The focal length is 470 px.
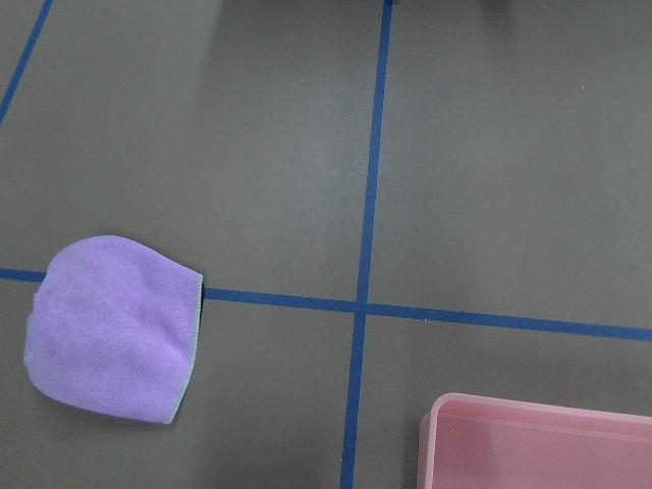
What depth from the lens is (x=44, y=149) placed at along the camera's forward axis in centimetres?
48.5

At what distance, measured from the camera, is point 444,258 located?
43.2 cm

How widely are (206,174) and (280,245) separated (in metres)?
0.108

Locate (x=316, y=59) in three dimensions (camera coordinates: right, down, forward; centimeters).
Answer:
(-1.2, -20.0, 51.5)

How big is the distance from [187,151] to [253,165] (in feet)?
0.229

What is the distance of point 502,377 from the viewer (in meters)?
0.394

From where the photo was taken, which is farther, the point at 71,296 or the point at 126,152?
the point at 126,152

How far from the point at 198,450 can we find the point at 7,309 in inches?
8.71

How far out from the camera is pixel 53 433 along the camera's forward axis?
391mm

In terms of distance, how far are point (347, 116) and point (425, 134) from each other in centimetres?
8.2

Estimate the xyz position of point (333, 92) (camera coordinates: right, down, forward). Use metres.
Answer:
(0.007, -0.160, 0.499)

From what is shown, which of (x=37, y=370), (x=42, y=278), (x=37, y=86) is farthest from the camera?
(x=37, y=86)

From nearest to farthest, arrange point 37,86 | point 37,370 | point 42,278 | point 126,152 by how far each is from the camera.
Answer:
point 37,370
point 42,278
point 126,152
point 37,86

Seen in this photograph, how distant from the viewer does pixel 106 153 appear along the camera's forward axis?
48.1 cm

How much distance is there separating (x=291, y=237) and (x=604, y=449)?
31.2 cm

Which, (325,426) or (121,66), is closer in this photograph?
(325,426)

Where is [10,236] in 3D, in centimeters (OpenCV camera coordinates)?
(-30.5, -0.6, 45.3)

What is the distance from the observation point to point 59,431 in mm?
391

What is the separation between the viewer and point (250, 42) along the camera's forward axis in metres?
0.526

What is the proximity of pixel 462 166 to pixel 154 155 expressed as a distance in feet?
1.014

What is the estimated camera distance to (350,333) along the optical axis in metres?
0.411

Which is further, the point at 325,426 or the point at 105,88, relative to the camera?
the point at 105,88

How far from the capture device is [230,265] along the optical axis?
43.6 centimetres
